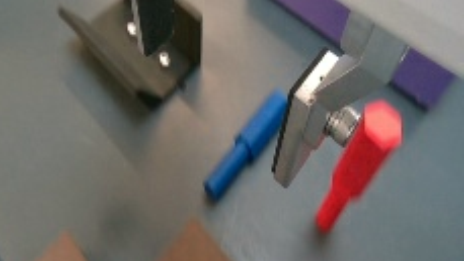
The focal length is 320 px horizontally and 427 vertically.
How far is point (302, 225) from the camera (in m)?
0.264
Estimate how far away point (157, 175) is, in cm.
28.2
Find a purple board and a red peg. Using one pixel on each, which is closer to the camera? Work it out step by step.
Purple board: at (418, 75), depth: about 30.2 cm
Red peg: at (379, 130), depth: about 18.0 cm
Compare the depths: 18.0 < 30.2
Closer to the camera: red peg
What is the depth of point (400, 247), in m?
0.257
